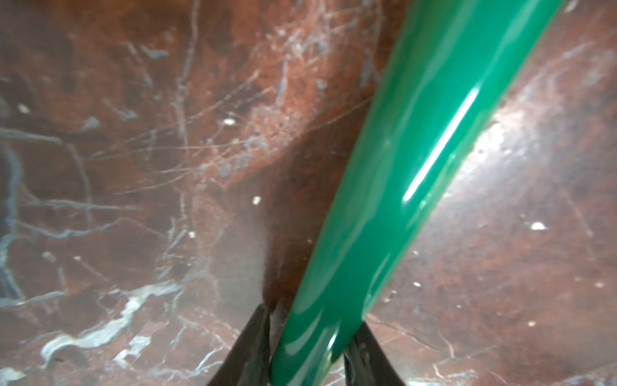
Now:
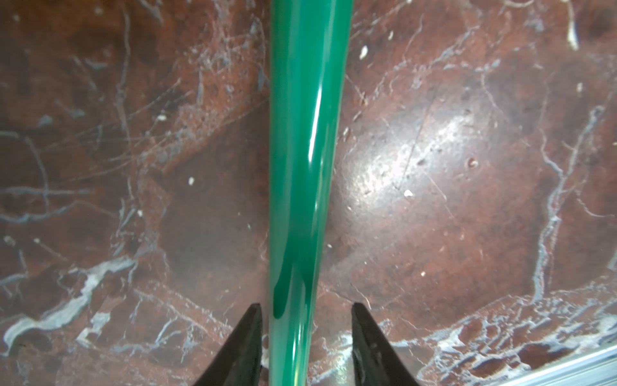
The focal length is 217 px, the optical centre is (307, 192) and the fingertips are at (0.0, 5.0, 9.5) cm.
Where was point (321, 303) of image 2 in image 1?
[391, 346]
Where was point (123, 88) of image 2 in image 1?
[185, 84]
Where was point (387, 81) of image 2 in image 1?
[547, 75]
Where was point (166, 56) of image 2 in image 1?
[243, 40]
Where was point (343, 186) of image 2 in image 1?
[451, 214]
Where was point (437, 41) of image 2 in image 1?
out of view
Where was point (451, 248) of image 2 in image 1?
[579, 296]
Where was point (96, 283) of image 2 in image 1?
[138, 306]
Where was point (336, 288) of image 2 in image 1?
[415, 331]
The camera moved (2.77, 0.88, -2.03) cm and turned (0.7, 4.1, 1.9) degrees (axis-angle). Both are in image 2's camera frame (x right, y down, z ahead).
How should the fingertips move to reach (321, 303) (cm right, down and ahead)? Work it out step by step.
Same point in image 1: (391, 346)
Lens distortion: small
With the camera's turn undone = (391, 346) rotated by (-0.7, -4.1, -1.9) degrees = (379, 343)
Parallax in x = 379 − 321 = 58 px
Pixels from centre = 379 − 307 = 72 px
Depth = (focal length × move right − pixels from centre × move ahead) ÷ parallax = (217 × 2.77 − 72 × (-2.03)) ÷ 58 = (601.09 − (-146.16)) ÷ 58 = 747.25 ÷ 58 = 12.9 cm
Right of the camera ≈ 0.8 cm
Down from the camera ≈ 6.2 cm
From the fingertips = (right, down, depth) − fingertips = (0.8, 6.2, 12.9) − (0.0, 5.0, 9.5) = (0.8, 1.2, 3.4) cm
Between the fingers? no
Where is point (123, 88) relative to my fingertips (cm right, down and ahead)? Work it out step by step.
Same point in image 1: (185, 84)
Lens distortion: small
With the camera's turn undone = (185, 84) rotated by (-0.7, -4.1, -1.9) degrees = (161, 87)
Parallax in x = 161 − 123 = 38 px
Pixels from centre = 161 − 307 = -146 px
Depth = (focal length × move right − pixels from centre × move ahead) ÷ parallax = (217 × 2.77 − (-146) × (-2.03)) ÷ 38 = (601.09 − 296.38) ÷ 38 = 304.71 ÷ 38 = 8.0 cm
Right of the camera ≈ -6.8 cm
Down from the camera ≈ -3.6 cm
From the fingertips = (right, down, depth) − fingertips = (-6.8, -3.6, 8.0) − (0.0, 5.0, 9.5) = (-6.8, -8.6, -1.5) cm
Between the fingers? no
